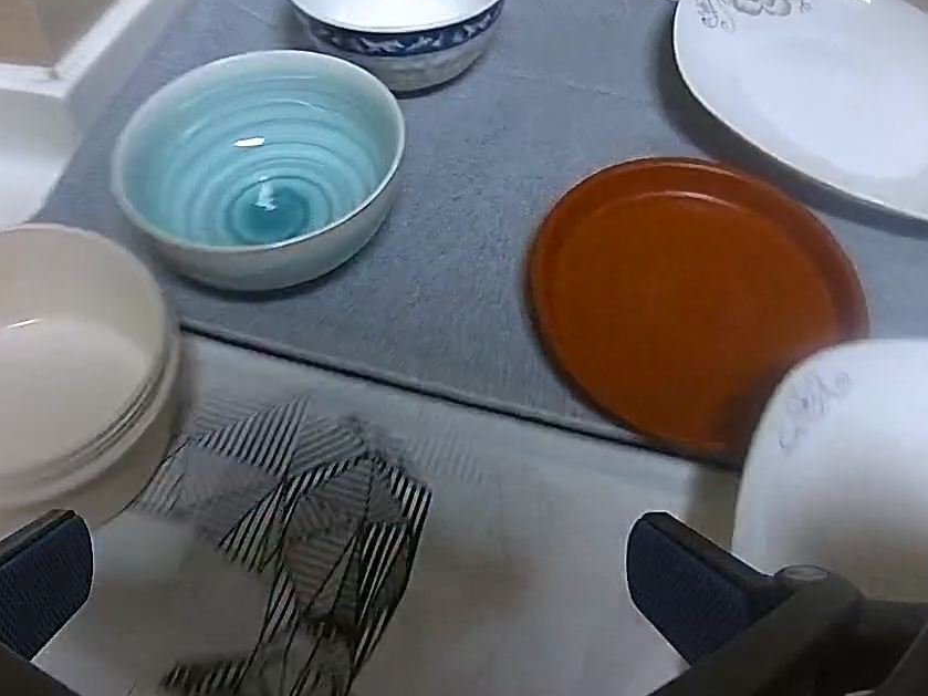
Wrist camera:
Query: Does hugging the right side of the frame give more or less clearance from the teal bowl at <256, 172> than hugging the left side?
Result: more
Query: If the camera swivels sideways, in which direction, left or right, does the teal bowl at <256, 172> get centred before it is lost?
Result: left
